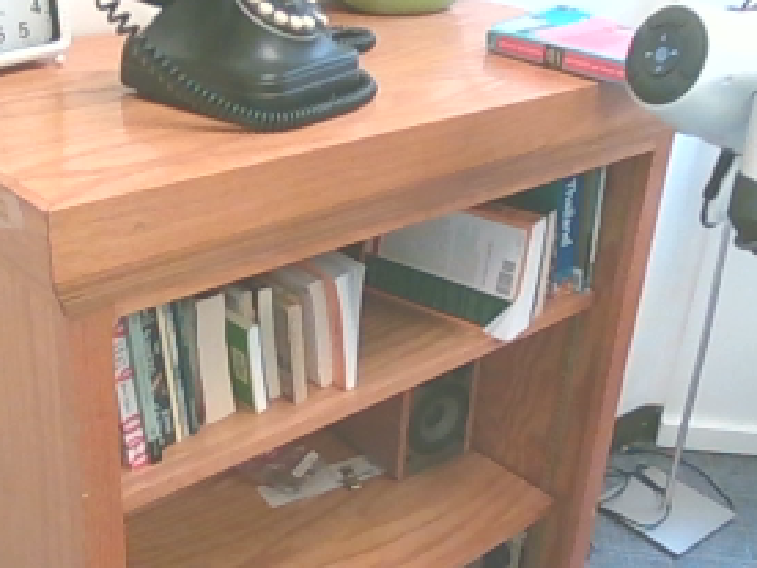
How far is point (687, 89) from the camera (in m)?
0.745
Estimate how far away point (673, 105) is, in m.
0.755
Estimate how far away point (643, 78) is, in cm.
77.0
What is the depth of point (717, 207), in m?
0.915
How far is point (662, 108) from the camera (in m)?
0.761
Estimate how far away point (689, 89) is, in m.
0.744
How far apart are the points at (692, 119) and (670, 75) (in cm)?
4.0
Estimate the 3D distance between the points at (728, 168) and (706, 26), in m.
0.186
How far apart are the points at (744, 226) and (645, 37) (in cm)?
14.7
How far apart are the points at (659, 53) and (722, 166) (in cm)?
17.1
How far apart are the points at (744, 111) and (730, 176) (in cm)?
12.6
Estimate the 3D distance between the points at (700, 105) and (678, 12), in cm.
6.5
